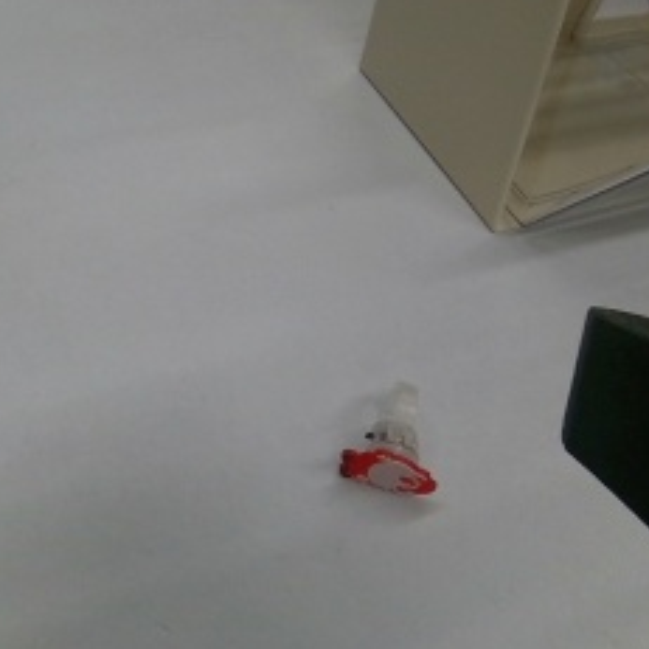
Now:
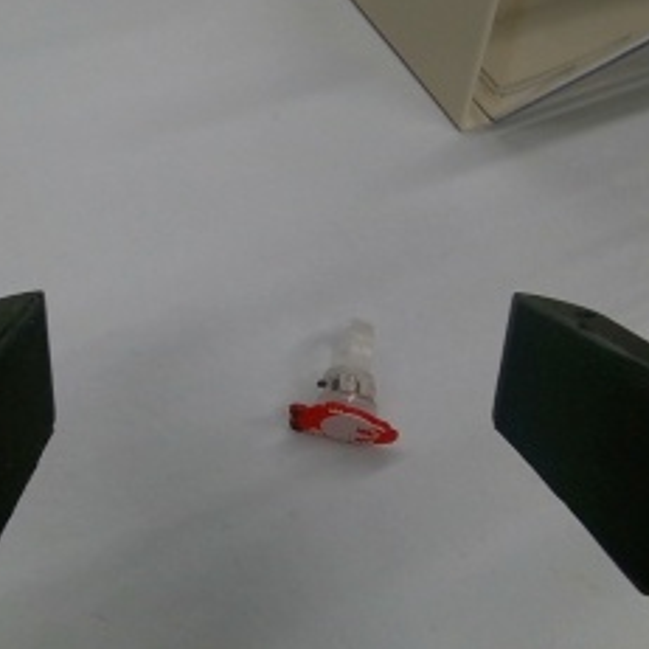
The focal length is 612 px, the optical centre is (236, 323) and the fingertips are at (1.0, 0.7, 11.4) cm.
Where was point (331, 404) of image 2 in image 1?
[380, 451]
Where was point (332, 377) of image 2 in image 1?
[380, 430]
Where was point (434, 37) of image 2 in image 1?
[472, 153]
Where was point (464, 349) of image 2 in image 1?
[499, 417]
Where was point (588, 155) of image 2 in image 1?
[607, 261]
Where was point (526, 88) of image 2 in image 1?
[551, 200]
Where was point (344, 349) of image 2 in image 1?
[389, 408]
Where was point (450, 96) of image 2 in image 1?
[485, 203]
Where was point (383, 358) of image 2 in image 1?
[424, 419]
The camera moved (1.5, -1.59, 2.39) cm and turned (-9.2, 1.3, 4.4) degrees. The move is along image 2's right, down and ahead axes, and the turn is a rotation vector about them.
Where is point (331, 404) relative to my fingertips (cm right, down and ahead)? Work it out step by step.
In image 1: (380, 451)
Lens distortion: small
Corrected for the turn = (380, 451) rotated by (9.2, -1.3, -4.4) degrees = (368, 340)
Parallax in y = 340 - 404 = -64 px
Pixels from centre = 340 - 323 = 17 px
Depth = (focal length · move down - pixels from centre · move ahead) / parallax = (612 · (-1.59) - 17 · 2.39) / (-64) = (-973.08 - 40.63) / (-64) = -1013.71 / (-64) = 15.8 cm
Right of the camera = (x - centre x) · depth / focal length = (331 - 236) · 15.8 / 612 = 2.5 cm
Down from the camera = (y - centre y) · depth / focal length = (404 - 323) · 15.8 / 612 = 2.1 cm
Offset = (right, down, depth) - fingertips = (2.5, 2.1, 15.8) - (1.0, 0.7, 11.4) = (1.5, 1.4, 4.4) cm
Is that point where the fingertips would close? no
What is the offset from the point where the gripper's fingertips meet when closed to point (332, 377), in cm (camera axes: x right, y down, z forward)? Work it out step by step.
In image 1: (380, 430)
Lens distortion: small
Corrected for the turn = (380, 430) rotated by (9.2, -1.3, -4.4) degrees = (367, 320)
Parallax in y = 320 - 377 = -57 px
Pixels from centre = 320 - 323 = -3 px
Depth = (focal length · move down - pixels from centre · move ahead) / parallax = (612 · (-1.59) - (-3) · 2.39) / (-57) = (-973.08 - (-7.17)) / (-57) = -965.91 / (-57) = 16.9 cm
Right of the camera = (x - centre x) · depth / focal length = (332 - 236) · 16.9 / 612 = 2.7 cm
Down from the camera = (y - centre y) · depth / focal length = (377 - 323) · 16.9 / 612 = 1.5 cm
Offset = (right, down, depth) - fingertips = (2.7, 1.5, 16.9) - (1.0, 0.7, 11.4) = (1.7, 0.8, 5.5) cm
Is that point where the fingertips would close? no
